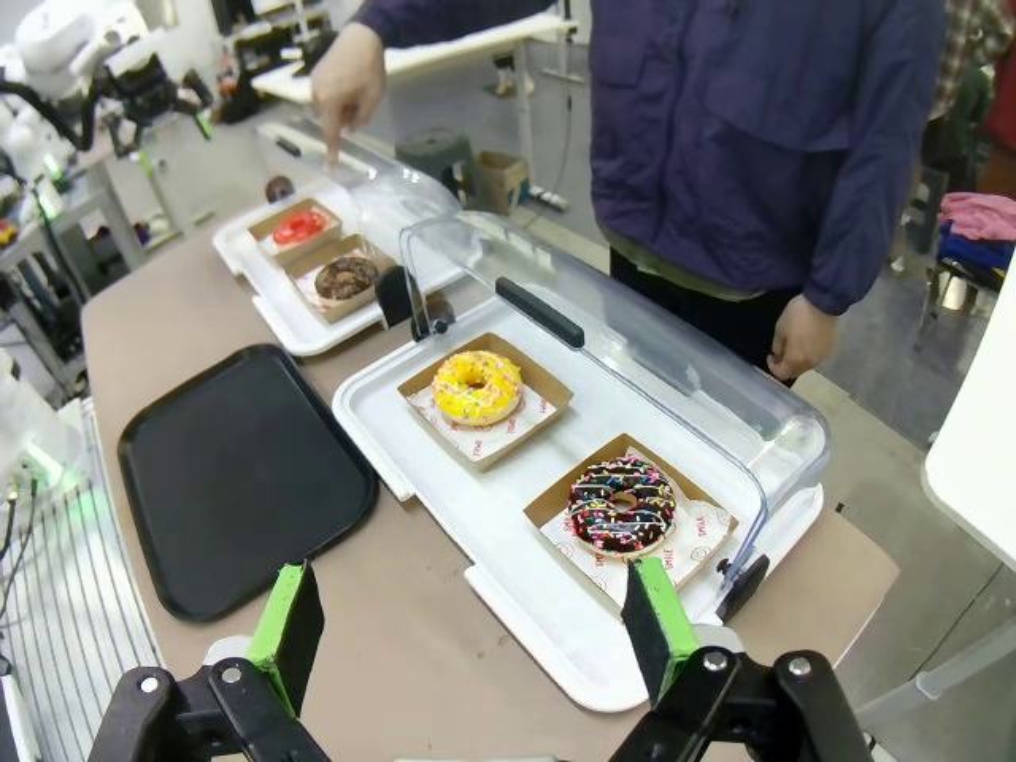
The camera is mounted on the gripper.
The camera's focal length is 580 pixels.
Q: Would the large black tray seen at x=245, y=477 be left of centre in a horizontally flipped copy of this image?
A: No.
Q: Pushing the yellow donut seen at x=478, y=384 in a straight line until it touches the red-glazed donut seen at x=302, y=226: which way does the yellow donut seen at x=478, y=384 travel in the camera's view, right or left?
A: Left.
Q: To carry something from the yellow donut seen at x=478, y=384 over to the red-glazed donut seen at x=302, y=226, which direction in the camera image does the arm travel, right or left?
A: Left.
